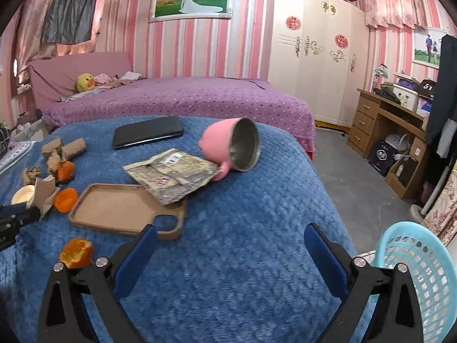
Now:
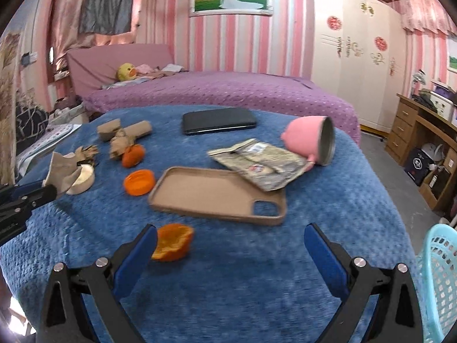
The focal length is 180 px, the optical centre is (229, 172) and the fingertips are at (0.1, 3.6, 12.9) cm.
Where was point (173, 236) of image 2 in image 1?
[76, 249]
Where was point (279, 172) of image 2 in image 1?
[182, 184]
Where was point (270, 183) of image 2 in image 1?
[169, 196]
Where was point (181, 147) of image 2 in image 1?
[107, 163]
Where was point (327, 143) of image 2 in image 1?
[250, 146]
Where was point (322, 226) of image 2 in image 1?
[225, 241]
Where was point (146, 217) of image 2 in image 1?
[67, 232]
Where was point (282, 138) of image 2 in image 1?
[200, 145]
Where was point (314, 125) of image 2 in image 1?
[226, 129]
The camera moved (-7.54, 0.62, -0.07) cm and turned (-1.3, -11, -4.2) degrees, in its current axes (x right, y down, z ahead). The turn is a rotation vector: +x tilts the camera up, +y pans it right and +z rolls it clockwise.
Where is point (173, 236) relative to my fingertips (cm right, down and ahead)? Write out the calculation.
Same point in image 1: (76, 249)
Lens distortion: too large to triangulate
Estimated depth ≈ 13.4 cm
Right of the camera ≈ -4.6 cm
Down from the camera ≈ 5.2 cm
From the fingertips = (right, down, depth) - fingertips = (-4.6, 5.2, 13.4) - (0.1, 3.6, 12.9) = (-4.7, 1.6, 0.5) cm
If I closed now, would that point be between the fingertips? maybe
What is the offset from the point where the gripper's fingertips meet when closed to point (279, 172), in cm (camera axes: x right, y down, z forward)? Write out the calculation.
Same point in image 1: (182, 184)
Lens distortion: small
With the camera's turn undone = (182, 184) rotated by (1.3, 11, 4.2) degrees = (217, 177)
Parallax in x = 217 - 279 = -62 px
Pixels from centre = 217 - 229 = -12 px
Depth = (focal length * move right - pixels from centre * move ahead) / parallax = (180 * (-7.54) - (-12) * (-0.07)) / (-62) = (-1357.2 - 0.84) / (-62) = -1358.04 / (-62) = 21.9 cm
Right of the camera ≈ 6.2 cm
Down from the camera ≈ 0.1 cm
From the fingertips = (right, down, depth) - fingertips = (6.2, 0.1, 21.9) - (0.1, 3.6, 12.9) = (6.1, -3.5, 9.0) cm
If I closed now, would that point be between the fingertips? no
